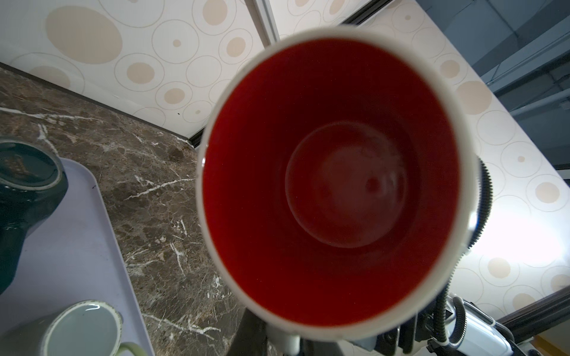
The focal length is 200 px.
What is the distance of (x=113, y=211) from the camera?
0.339 m

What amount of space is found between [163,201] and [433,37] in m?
0.955

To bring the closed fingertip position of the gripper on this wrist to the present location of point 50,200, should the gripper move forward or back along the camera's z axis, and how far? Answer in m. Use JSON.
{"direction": "forward", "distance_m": 0.084}

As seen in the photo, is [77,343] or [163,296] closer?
[77,343]

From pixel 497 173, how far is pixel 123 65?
105.4 cm

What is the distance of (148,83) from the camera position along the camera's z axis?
0.504 meters

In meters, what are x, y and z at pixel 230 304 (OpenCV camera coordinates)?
(-0.123, 0.279, 0.473)

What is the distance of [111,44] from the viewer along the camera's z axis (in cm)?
39.6

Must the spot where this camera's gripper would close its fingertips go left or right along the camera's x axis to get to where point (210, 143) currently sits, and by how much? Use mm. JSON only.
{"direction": "left", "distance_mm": 23}

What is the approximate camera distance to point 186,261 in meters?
0.425

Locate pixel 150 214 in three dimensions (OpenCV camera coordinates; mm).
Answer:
(-269, 68, 405)

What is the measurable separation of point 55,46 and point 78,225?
310mm

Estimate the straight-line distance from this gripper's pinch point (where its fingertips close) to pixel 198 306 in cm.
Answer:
38.6

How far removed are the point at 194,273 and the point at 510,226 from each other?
35.36 inches

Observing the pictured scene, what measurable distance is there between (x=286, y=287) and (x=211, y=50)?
23.92 inches

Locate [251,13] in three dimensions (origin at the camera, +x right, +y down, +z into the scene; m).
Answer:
(-0.079, -0.386, 0.497)

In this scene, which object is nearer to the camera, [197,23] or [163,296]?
[163,296]

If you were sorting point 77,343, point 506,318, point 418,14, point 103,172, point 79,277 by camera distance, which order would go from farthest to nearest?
point 418,14 → point 506,318 → point 103,172 → point 79,277 → point 77,343

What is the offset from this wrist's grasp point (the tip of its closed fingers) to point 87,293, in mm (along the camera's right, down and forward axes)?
(-245, 84, 156)

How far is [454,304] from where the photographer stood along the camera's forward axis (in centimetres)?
28.7

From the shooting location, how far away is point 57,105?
351mm

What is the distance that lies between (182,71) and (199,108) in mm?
156

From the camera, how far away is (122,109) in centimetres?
51.9

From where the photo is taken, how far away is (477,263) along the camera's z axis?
0.614 meters

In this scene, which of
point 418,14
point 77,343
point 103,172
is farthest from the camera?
point 418,14

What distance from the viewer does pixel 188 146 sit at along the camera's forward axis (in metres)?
0.707
